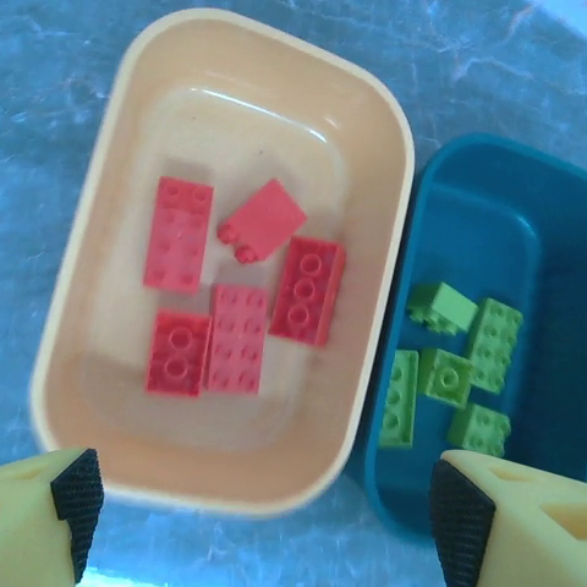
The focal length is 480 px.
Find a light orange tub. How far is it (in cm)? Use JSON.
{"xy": [225, 103], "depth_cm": 29.9}
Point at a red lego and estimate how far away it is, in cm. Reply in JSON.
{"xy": [269, 219], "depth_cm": 27.7}
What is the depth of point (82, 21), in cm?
28.2
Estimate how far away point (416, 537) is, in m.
0.266
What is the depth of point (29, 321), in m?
0.273
